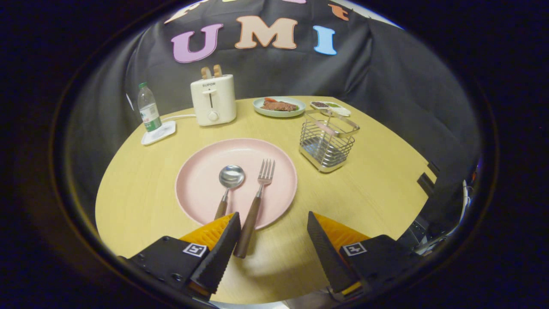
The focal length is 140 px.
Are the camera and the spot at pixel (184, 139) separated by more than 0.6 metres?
no
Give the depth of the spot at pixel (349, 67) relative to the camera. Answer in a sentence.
In this image, the depth of the spot at pixel (349, 67) is roughly 0.650 metres.
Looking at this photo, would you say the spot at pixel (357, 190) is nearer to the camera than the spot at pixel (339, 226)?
no
